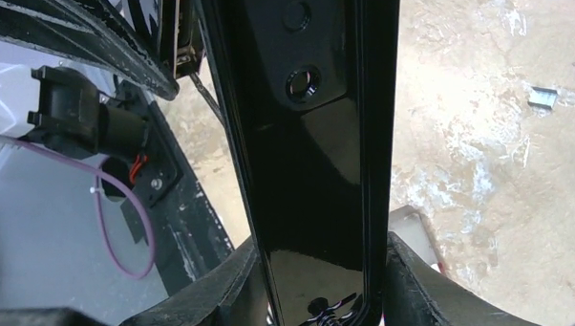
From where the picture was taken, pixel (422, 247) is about 33.3 cm away.
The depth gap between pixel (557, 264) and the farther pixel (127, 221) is 29.9 cm.
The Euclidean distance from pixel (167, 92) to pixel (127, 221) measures 44.0 cm.
